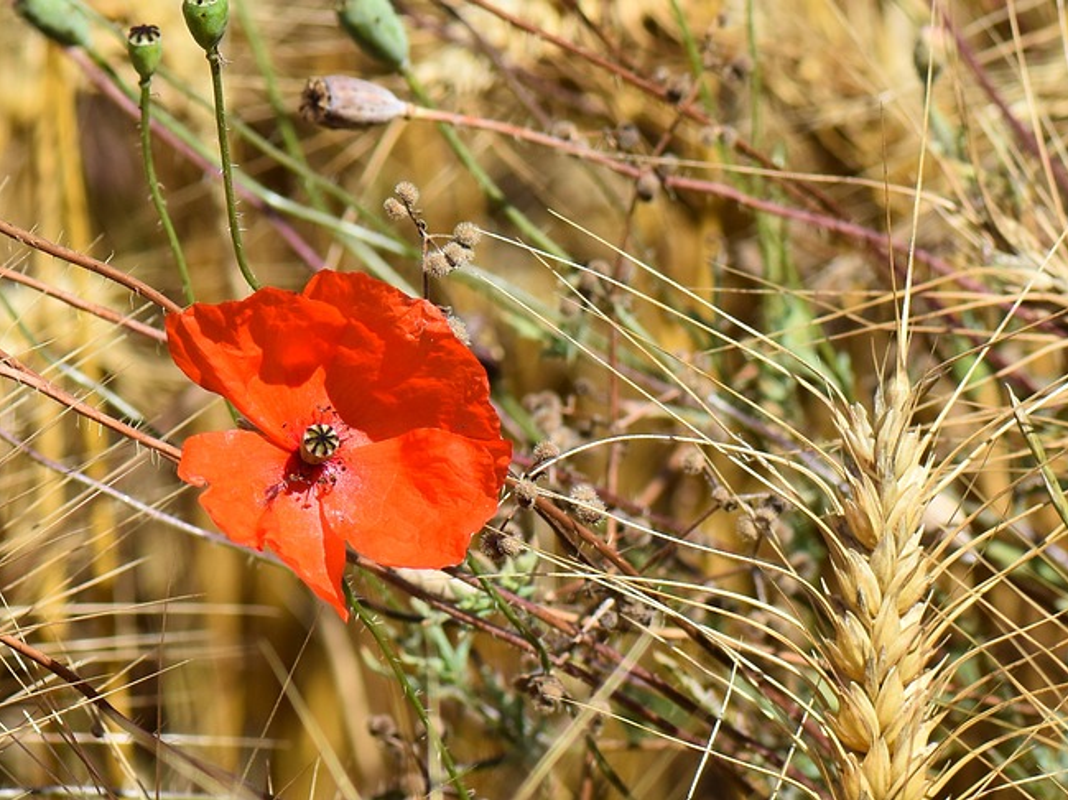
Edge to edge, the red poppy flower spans 2.4 inches.
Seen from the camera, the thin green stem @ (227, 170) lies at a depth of 14.7 inches.
